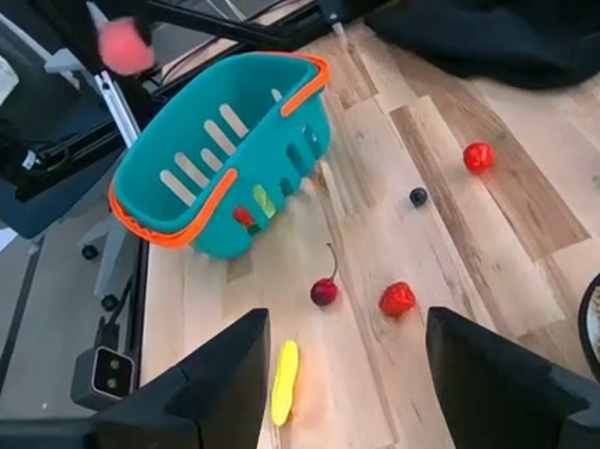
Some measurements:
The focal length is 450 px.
How far apart are the fingertips and the small dark berry @ column 418, row 198? (Unit: centimeters) Roughly is fine. Just the number.
Answer: 31
